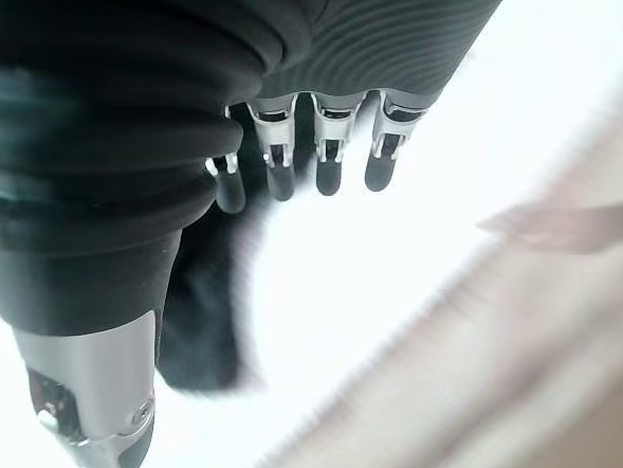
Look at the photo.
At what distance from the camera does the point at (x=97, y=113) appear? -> approx. 0.048 m
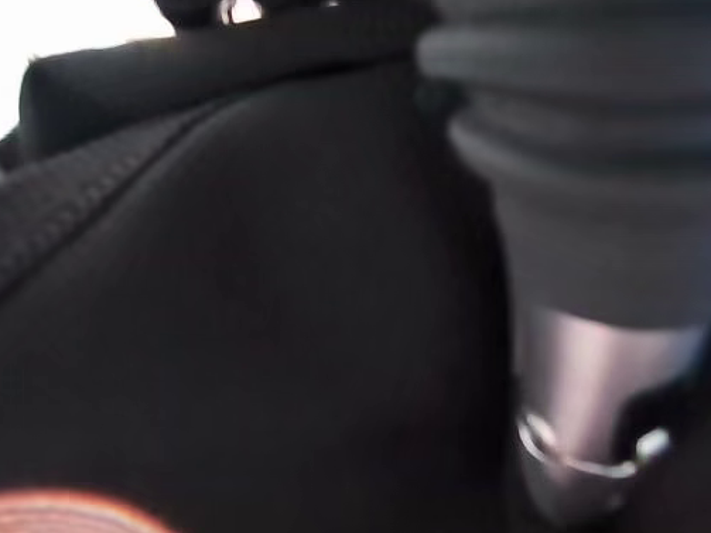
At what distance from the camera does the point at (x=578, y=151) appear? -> approx. 0.085 m
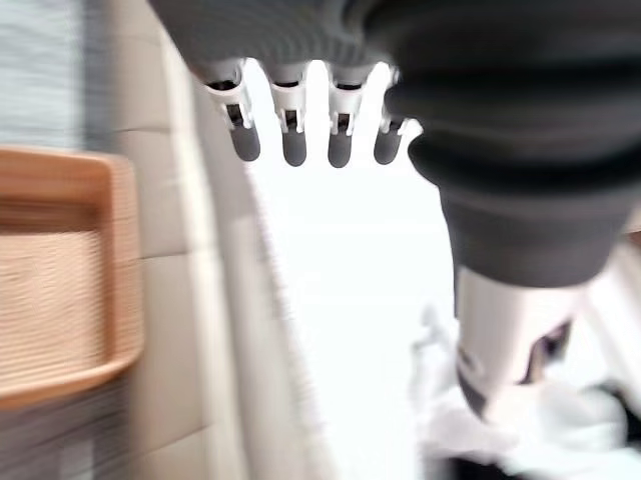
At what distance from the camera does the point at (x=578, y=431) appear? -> approx. 0.254 m
